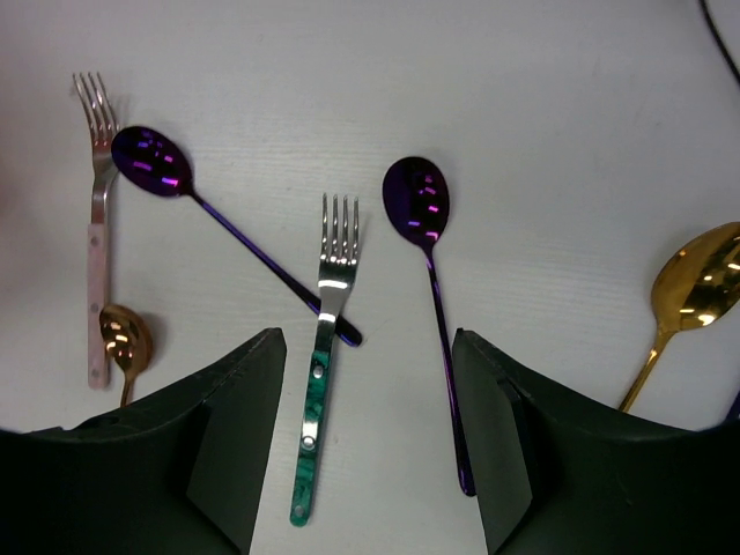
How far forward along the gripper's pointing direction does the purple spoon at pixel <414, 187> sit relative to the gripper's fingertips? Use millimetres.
127 mm
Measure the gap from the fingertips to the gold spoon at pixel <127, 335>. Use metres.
0.209 m
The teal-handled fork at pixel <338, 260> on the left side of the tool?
yes
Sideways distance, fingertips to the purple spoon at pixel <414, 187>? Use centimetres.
2.7 cm right
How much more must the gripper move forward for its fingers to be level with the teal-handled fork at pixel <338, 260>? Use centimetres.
11.5 cm
